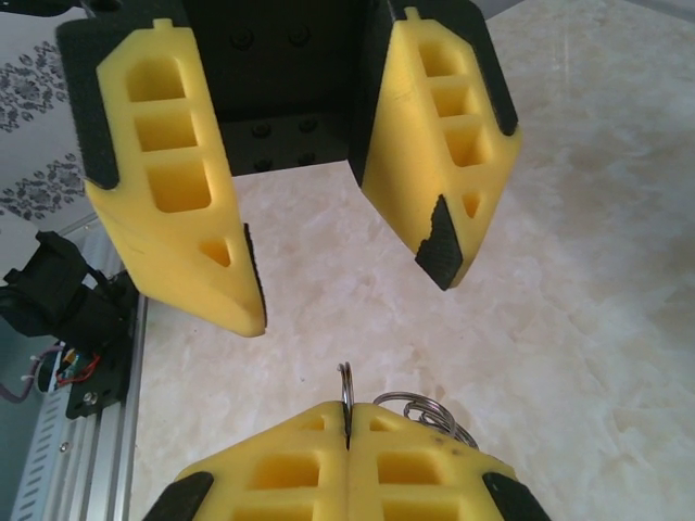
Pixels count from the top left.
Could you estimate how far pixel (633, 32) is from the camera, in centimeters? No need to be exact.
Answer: ~49 cm
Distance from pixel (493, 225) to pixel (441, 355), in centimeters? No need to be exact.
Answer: ~14 cm
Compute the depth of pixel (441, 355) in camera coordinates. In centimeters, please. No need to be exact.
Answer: ~34 cm
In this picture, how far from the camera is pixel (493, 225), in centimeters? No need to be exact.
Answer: ~40 cm
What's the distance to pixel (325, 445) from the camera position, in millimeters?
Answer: ~72 mm
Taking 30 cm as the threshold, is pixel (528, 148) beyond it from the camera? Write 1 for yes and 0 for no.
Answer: 1
